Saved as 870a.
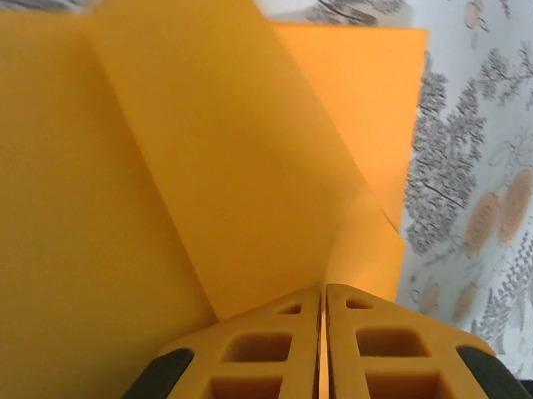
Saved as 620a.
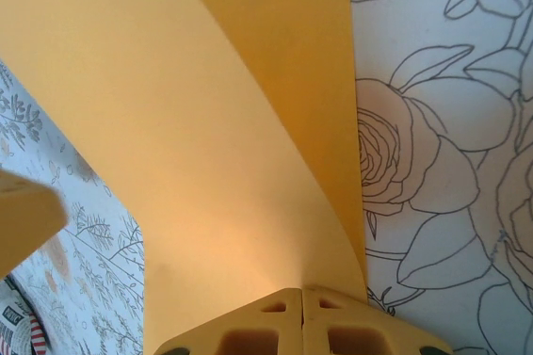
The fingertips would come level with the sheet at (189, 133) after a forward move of 0.028 m.
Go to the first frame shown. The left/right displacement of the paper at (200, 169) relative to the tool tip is 0.021 m to the left.
